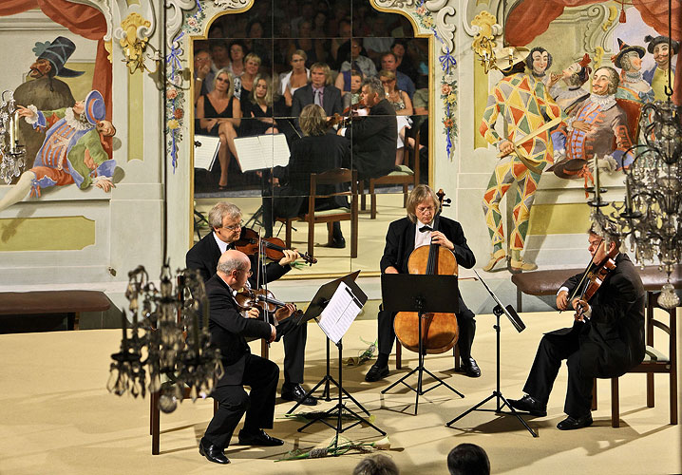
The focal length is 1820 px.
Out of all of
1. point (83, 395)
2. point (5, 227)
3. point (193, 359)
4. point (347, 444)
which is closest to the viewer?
point (193, 359)

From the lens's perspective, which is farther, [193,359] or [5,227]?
[5,227]

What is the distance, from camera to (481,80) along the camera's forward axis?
16733mm

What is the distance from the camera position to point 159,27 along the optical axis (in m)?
16.0

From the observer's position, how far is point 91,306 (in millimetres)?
15285

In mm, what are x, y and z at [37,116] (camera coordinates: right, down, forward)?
(-2631, -1050, 15783)

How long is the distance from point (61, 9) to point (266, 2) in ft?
6.04

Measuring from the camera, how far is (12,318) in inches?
630

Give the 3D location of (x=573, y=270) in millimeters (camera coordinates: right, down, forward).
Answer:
(2168, 306, 16993)

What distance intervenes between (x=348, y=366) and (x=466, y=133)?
3926 mm

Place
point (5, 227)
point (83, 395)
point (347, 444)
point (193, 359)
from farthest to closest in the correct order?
point (5, 227)
point (83, 395)
point (347, 444)
point (193, 359)

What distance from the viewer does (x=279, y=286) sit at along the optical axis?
1660cm

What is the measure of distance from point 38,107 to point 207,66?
5.08 ft

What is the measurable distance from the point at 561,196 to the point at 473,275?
1.13 meters

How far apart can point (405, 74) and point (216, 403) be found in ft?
21.7

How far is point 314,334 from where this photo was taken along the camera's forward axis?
609 inches

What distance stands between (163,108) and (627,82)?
170 inches

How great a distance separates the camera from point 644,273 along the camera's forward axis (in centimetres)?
1630

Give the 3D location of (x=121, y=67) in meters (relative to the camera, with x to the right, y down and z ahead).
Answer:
(-1.92, -1.48, 15.87)

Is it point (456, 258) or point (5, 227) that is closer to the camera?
point (456, 258)

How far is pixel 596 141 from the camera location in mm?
17085

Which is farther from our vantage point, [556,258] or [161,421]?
[556,258]

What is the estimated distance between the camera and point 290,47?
16426mm
